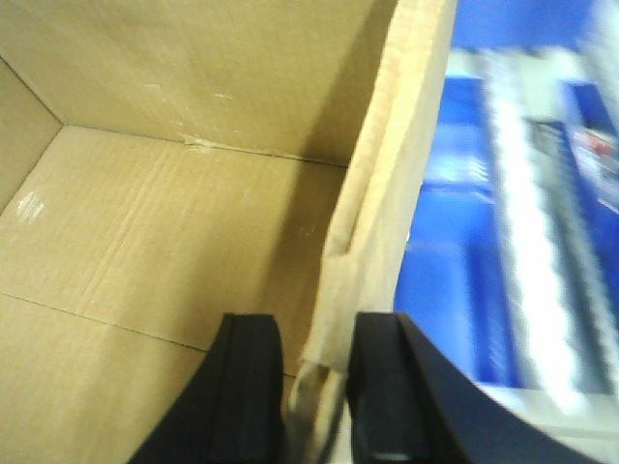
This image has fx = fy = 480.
[request] Please compare pixel (58, 355) and pixel (187, 126) and say which is nearer to the camera. Tell me briefly.
[reply] Pixel (58, 355) is nearer.
[request] Could you estimate how far pixel (313, 161) is from the camera? Tell me briefly.
[reply] Close to 35.5 cm.
[request] Give the depth of pixel (163, 377) relative to the camera. Tell me briefly.
[reply] Estimated at 28.5 cm.
[request] Determine whether pixel (28, 181) is located at a distance greater than 20 cm from the camera.
[reply] yes
[request] Please tell me the depth of pixel (90, 127) as seen from the camera. Tell me briefly.
[reply] It's about 40.8 cm away.
[request] In this picture, how far from the camera is pixel (550, 304)? Tell me briefly.
[reply] Somewhere near 35.6 cm.
[request] how far apart pixel (187, 126) and pixel (313, 161)
Tell me briefly.
[reply] Close to 10.1 cm.
